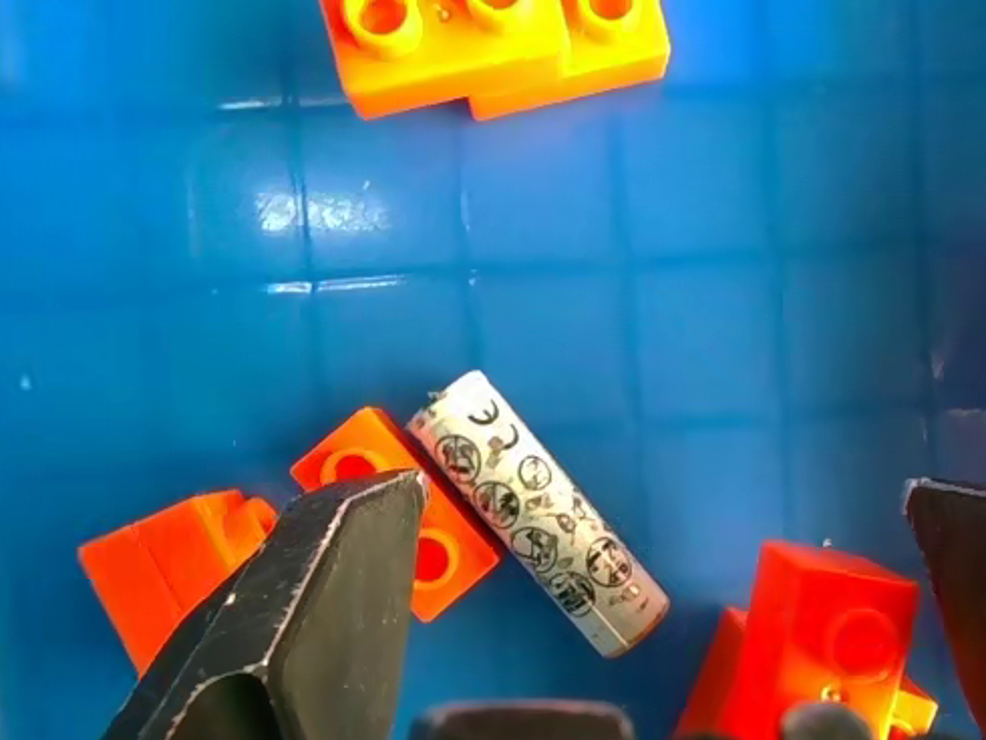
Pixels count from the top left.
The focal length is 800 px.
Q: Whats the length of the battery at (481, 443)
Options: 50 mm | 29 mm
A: 50 mm
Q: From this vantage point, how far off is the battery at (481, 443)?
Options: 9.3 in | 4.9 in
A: 4.9 in
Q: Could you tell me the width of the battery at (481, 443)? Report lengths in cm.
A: 1.4 cm
